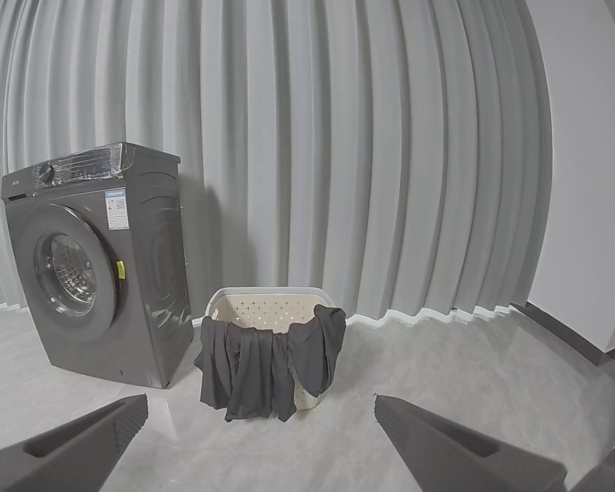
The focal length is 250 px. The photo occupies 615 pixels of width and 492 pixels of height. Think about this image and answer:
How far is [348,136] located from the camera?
1.12m

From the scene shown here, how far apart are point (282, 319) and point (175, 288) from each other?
1.416 ft

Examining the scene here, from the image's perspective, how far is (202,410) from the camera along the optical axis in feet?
2.13

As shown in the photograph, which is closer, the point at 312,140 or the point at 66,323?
the point at 66,323

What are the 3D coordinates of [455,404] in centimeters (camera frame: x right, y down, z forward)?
(57.5, 55.3, 75.2)

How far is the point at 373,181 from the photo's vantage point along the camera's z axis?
3.994 ft

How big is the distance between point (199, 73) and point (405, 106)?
0.99 m

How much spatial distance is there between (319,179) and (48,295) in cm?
119.5

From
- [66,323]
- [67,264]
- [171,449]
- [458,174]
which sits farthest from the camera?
[458,174]

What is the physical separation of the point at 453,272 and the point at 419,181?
1.783 ft

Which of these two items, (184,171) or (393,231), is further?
(393,231)

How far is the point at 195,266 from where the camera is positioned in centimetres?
111.1

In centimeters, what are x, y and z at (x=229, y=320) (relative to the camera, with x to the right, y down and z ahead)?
(-27.5, 26.7, 82.6)

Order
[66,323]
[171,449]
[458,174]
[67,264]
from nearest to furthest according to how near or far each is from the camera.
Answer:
1. [171,449]
2. [66,323]
3. [67,264]
4. [458,174]

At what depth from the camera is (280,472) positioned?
0.48 metres

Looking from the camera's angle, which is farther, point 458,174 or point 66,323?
point 458,174

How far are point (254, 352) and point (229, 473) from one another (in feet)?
1.13

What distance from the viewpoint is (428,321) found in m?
1.38

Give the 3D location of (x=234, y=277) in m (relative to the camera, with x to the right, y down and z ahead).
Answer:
(-0.356, 0.153, 1.172)

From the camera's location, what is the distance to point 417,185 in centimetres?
125.1

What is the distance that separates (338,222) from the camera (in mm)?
1215

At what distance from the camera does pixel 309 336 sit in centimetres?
60.0

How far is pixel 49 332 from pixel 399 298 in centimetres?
170.5
